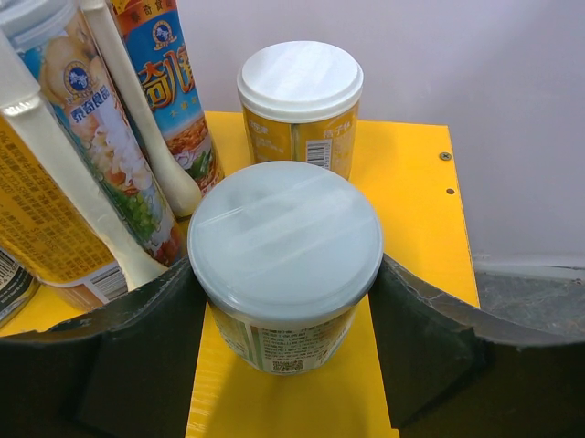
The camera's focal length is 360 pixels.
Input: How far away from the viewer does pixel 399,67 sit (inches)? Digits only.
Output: 13.8
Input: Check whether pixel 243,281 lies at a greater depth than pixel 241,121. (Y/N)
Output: N.
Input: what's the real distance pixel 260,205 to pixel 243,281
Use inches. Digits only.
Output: 1.2
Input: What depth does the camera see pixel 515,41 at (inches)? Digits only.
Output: 12.8
